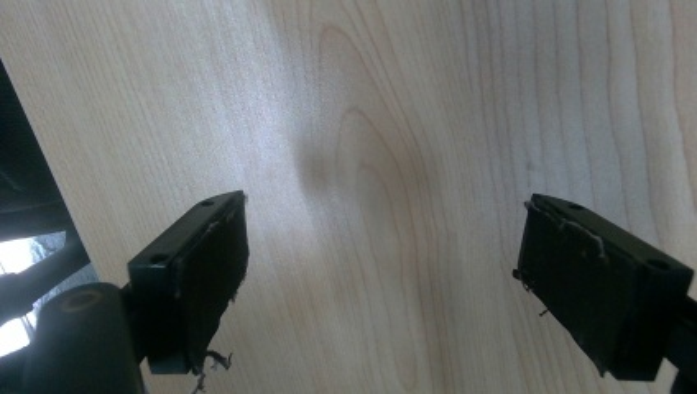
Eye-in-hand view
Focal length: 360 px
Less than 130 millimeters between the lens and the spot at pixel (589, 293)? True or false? True
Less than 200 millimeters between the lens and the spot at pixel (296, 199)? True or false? True
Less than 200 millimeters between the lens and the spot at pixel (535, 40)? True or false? True
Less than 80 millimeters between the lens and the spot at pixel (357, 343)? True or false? False
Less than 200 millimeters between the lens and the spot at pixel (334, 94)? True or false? True
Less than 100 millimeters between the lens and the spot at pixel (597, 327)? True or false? True
